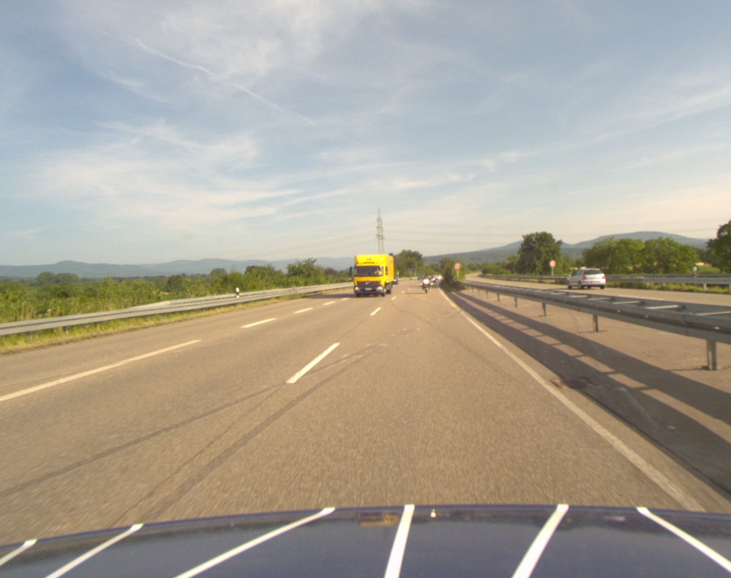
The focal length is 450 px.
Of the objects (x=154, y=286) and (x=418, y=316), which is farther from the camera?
(x=154, y=286)

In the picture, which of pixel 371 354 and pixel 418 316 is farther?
pixel 418 316

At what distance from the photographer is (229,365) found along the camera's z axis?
9.11 m

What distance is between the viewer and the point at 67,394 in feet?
24.4

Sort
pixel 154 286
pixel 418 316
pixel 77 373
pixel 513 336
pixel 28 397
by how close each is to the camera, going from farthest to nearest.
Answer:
pixel 154 286 > pixel 418 316 > pixel 513 336 > pixel 77 373 > pixel 28 397

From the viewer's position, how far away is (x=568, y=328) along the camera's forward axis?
1143 centimetres

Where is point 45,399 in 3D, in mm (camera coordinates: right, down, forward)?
(-4608, 1601, 7168)

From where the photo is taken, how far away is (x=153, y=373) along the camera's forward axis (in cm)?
885

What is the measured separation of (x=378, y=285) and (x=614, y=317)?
27.2 metres

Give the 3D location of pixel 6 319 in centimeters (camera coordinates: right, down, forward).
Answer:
(-1339, 112, 1864)

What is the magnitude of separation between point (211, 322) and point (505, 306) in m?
12.7

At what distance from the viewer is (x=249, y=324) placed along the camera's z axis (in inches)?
684

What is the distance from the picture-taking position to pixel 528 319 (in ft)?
47.0

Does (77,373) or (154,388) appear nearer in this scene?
(154,388)

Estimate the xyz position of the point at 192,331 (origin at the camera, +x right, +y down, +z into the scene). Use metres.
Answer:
(-5.79, 1.44, 16.21)

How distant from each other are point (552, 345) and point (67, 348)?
13402mm

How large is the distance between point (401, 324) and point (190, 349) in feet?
22.1

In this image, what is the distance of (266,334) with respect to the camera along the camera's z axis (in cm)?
1406

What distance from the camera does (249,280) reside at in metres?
39.9

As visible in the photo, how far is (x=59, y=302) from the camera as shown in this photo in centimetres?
2149

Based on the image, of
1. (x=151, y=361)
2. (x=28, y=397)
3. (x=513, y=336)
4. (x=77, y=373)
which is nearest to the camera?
(x=28, y=397)

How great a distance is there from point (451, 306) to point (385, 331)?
1091 centimetres

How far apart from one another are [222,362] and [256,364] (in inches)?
31.3
